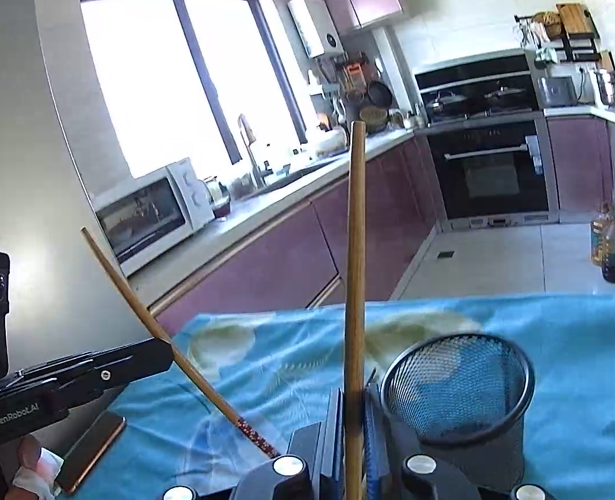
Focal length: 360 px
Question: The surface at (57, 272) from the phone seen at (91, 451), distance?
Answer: About 0.30 metres.

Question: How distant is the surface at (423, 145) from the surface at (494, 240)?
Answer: About 0.81 metres.

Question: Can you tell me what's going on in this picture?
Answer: A black robotic gripper holds a wooden chopstick upright over a table with a blue patterned cloth, next to a black mesh cup, with another chopstick to the left and kitchen cabinets, a microwave and an oven behind.

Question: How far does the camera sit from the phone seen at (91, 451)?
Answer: About 0.38 metres.

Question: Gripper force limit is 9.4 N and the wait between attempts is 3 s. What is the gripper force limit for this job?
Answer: The gripper force limit is 9.4 N.

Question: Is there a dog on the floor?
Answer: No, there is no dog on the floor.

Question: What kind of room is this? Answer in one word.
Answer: Kitchen

